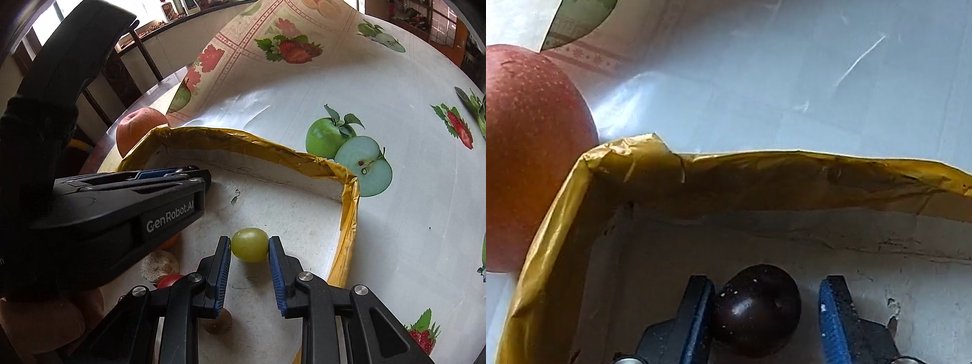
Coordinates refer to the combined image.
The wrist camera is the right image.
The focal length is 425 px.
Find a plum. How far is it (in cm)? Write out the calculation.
Location: (756, 310)
Opposite edges: (746, 356), (768, 264)
Apparent size = sqrt((768 - 746)^2 + (356 - 264)^2) = 95 px
Real size: about 2.6 cm
Distance from the camera = focal length * real size / apparent size = 425 * 2.6 / 95 = 11.6 cm
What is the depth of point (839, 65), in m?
0.16
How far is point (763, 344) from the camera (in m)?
0.11
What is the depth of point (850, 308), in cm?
10.5
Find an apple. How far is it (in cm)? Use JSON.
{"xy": [494, 153], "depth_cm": 9.1}
